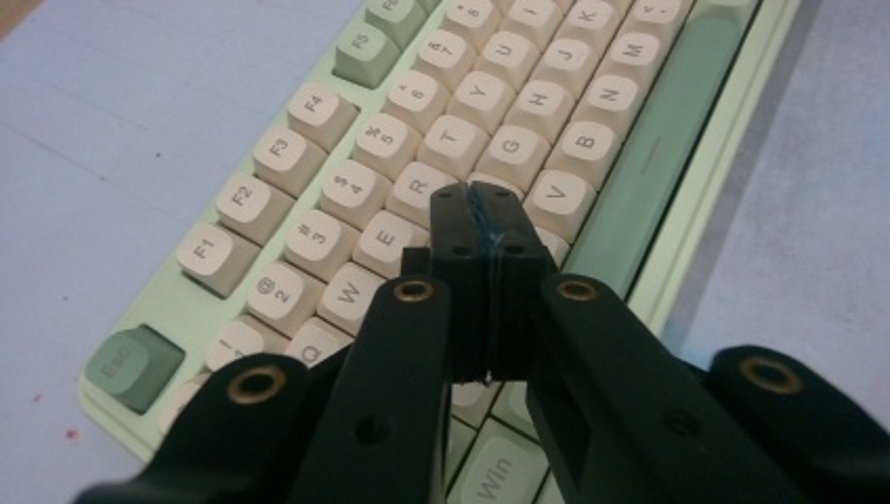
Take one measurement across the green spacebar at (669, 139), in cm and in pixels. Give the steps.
Actual size ≈ 1.6 cm
Edges: (636, 124), (690, 149)
Apparent size = √((690 - 636)² + (149 - 124)²) = 60 px
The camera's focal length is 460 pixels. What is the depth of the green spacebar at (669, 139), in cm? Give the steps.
Distance = focal length · actual size / apparent size = 460 · 1.6 / 60 = 12.3 cm
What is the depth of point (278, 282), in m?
0.13
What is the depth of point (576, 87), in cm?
14.3
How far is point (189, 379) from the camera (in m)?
0.13
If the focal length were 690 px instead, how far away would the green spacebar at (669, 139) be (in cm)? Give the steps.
Distance = focal length · actual size / apparent size = 690 · 1.6 / 60 = 18.4 cm
